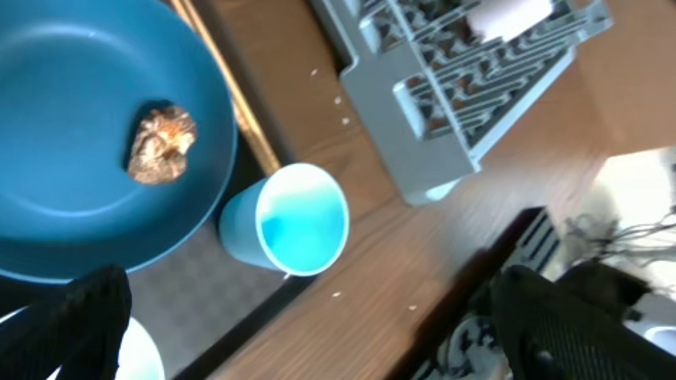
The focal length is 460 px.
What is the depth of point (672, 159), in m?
3.166
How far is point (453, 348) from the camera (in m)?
0.455
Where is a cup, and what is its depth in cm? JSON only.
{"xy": [286, 218], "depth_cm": 37.5}
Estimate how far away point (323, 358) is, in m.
0.397
